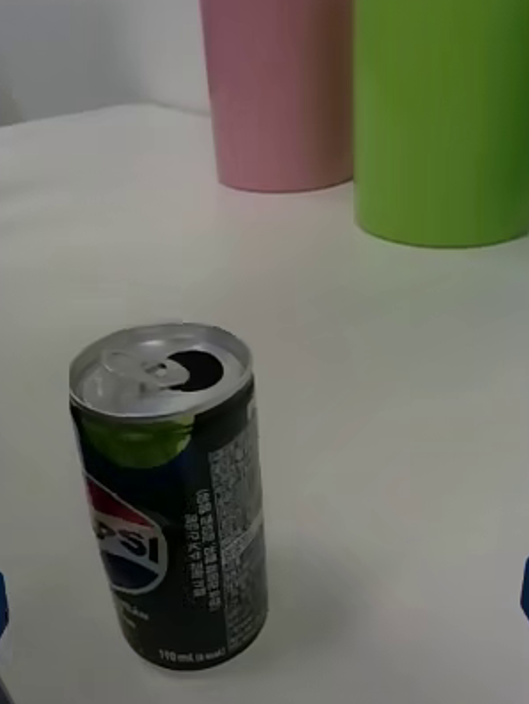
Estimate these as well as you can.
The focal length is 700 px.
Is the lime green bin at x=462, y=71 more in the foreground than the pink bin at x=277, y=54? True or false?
true
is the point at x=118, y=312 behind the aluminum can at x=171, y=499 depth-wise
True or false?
true
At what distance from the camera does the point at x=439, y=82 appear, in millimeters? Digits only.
500
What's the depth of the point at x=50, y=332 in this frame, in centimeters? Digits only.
45.1
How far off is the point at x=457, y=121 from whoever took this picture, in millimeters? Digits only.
509
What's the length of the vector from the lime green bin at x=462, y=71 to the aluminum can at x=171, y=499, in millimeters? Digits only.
417
